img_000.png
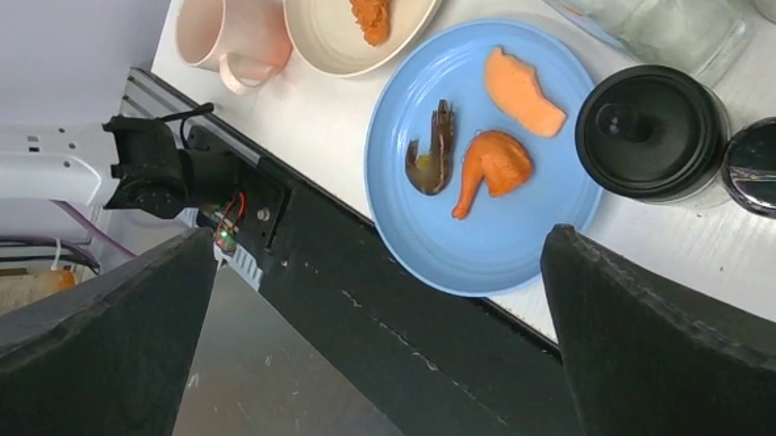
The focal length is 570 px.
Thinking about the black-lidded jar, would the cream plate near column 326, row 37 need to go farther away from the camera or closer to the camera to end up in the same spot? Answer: Closer
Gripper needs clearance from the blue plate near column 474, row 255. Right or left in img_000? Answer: Left
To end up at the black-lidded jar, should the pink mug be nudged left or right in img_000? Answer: Right
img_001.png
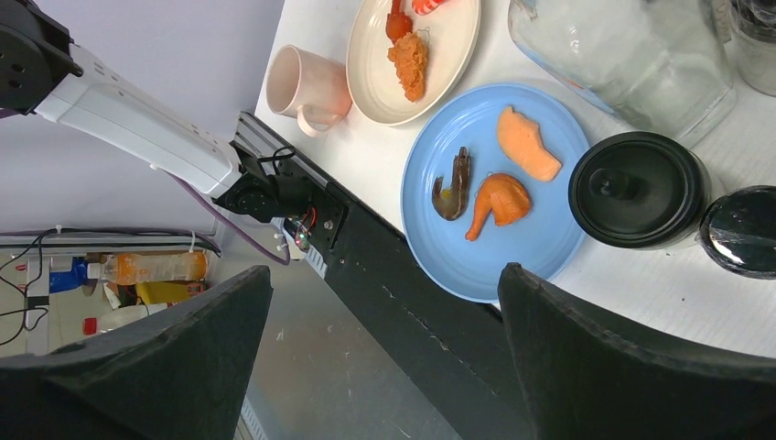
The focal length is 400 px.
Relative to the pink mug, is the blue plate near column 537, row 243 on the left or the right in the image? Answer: Right
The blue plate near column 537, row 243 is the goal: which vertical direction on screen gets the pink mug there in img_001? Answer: Down
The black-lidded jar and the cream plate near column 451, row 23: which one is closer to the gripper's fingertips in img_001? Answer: The black-lidded jar
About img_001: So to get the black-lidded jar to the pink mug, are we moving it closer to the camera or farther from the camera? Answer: Farther
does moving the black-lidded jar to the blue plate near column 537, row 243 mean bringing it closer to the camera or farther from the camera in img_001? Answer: Farther
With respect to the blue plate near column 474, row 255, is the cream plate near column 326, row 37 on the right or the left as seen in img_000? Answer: Left
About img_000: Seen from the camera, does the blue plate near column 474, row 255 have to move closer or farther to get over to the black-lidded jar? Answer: Closer
